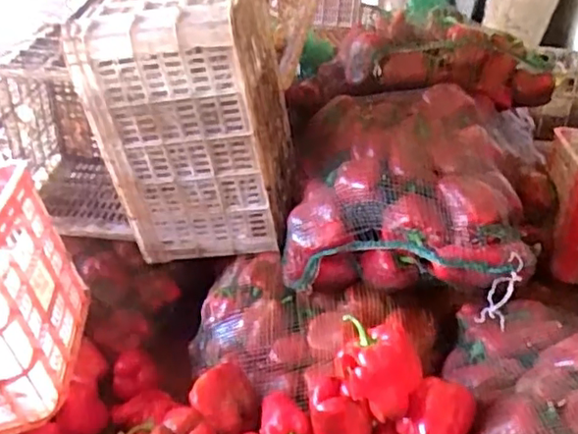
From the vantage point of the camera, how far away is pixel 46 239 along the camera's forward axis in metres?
1.06

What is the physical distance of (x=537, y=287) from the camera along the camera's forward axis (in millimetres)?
1636

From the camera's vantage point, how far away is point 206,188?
1194 mm

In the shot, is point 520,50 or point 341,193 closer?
point 341,193

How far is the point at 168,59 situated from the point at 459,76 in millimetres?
771

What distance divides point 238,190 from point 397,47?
0.54 meters

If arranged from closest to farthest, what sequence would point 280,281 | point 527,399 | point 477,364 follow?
point 527,399, point 477,364, point 280,281

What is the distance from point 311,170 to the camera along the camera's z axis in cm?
125.3

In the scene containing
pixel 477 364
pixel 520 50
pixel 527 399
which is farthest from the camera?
pixel 520 50

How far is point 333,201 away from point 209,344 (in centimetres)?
35.7

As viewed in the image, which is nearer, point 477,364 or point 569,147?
point 477,364

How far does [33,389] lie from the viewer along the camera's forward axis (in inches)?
34.93

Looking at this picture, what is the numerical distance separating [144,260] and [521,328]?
78.2 centimetres

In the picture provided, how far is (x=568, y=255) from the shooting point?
1555 millimetres

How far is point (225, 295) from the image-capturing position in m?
1.22

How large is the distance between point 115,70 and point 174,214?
324mm

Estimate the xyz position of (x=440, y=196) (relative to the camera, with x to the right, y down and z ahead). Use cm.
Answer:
(26.0, -3.5, 106.2)

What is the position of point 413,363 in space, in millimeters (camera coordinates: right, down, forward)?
(169, 199, 838)

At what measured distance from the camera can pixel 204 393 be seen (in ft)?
3.12

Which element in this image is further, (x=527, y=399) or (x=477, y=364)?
(x=477, y=364)

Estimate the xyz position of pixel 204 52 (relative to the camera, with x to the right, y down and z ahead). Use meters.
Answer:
(-0.139, -0.271, 1.016)

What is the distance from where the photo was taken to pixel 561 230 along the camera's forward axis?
5.153ft

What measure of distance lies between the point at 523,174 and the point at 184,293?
87.3cm
